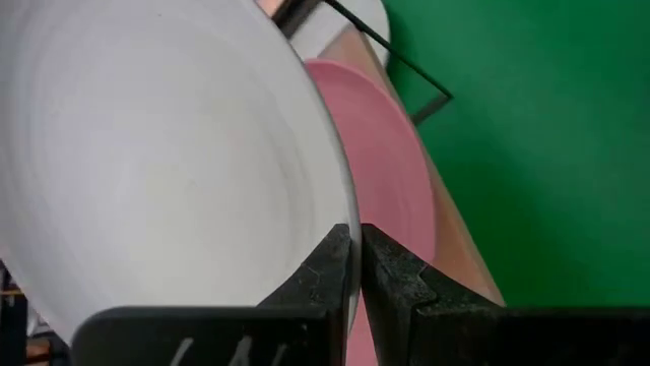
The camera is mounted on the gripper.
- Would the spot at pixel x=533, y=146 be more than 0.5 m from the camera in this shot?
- no
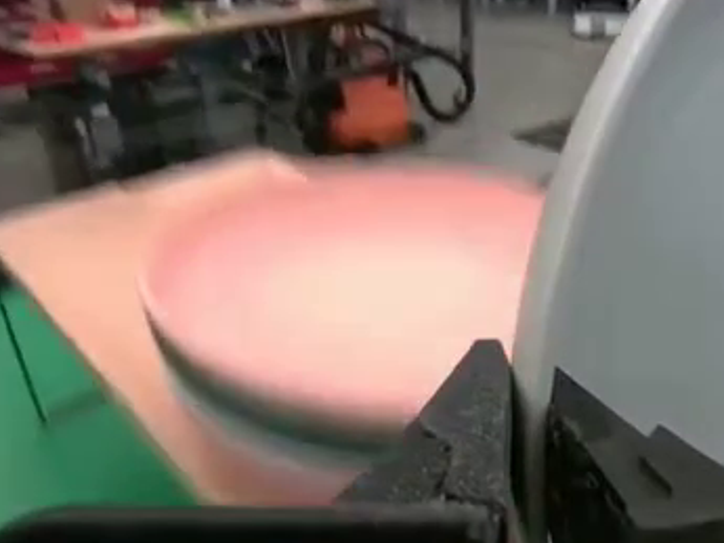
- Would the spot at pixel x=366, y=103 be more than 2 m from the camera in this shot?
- yes
